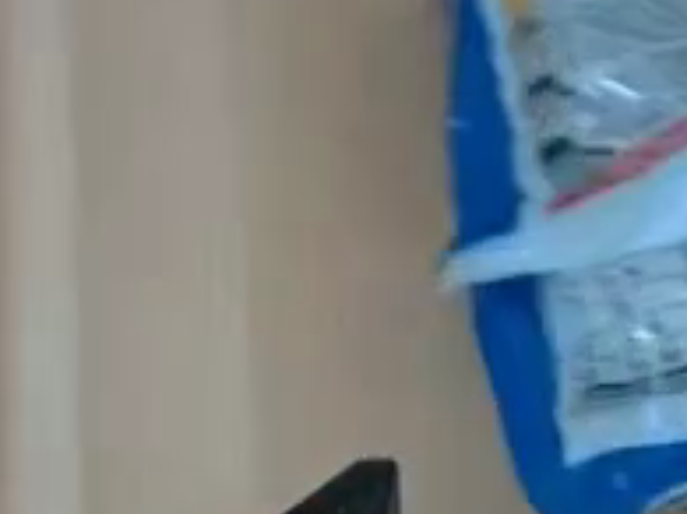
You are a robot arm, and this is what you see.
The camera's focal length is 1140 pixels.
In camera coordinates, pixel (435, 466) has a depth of 190 millimeters.
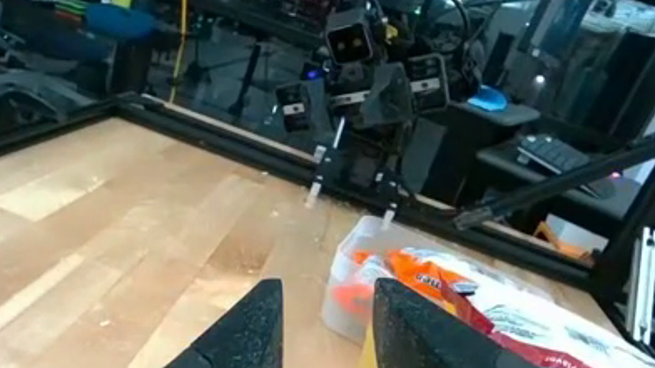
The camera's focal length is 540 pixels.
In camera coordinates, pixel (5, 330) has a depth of 313 millimeters.
